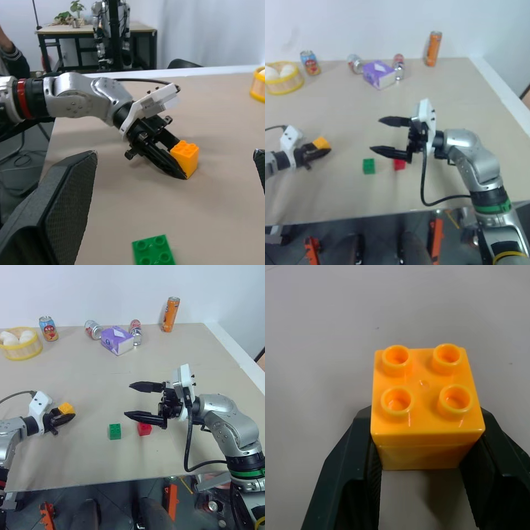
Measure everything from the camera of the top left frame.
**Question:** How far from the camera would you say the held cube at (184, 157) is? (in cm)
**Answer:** approx. 30.2 cm

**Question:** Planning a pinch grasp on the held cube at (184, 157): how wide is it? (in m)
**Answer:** approx. 0.035 m

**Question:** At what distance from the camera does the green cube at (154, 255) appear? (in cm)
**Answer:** approx. 18.6 cm

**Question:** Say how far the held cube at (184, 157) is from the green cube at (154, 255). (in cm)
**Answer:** approx. 14.1 cm

